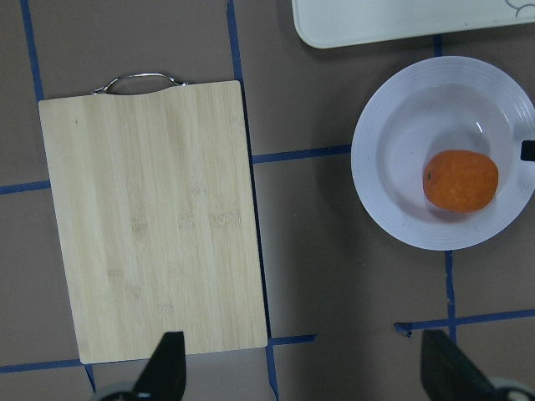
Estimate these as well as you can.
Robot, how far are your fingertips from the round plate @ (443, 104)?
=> The round plate is 395 mm away.
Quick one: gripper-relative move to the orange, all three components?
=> Move the gripper 189 mm to the right, 54 mm up and 264 mm forward.
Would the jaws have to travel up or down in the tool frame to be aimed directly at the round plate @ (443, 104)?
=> In the tool frame, the vertical direction toward the round plate @ (443, 104) is up.
